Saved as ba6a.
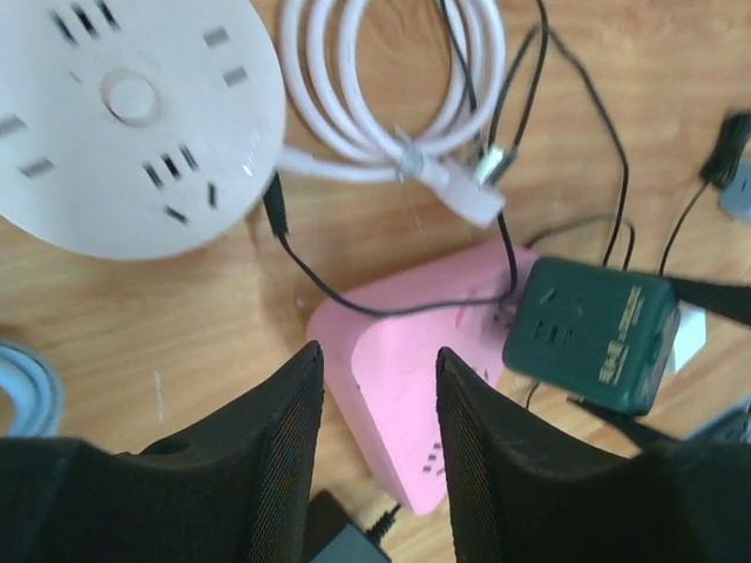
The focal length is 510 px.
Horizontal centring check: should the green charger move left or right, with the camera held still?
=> left
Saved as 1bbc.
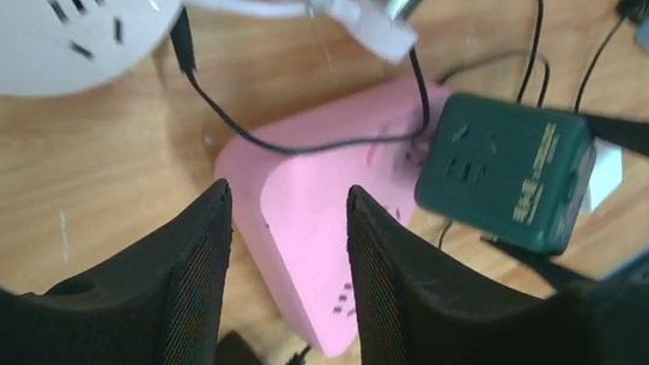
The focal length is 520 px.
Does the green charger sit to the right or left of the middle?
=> right
